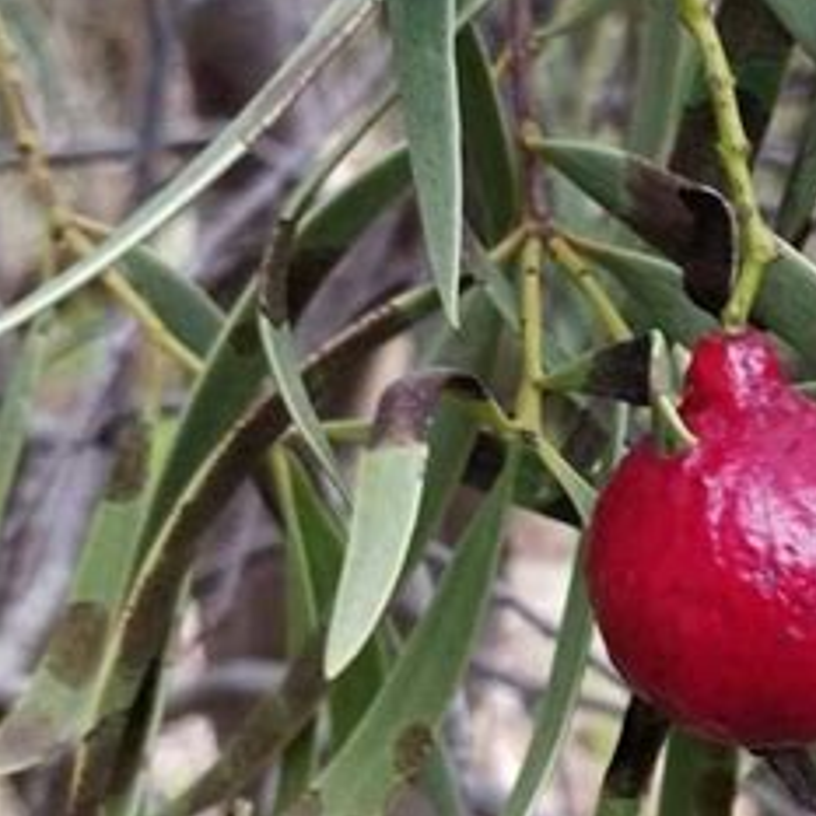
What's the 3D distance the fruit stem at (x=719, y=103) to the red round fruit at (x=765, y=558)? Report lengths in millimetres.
30 mm.
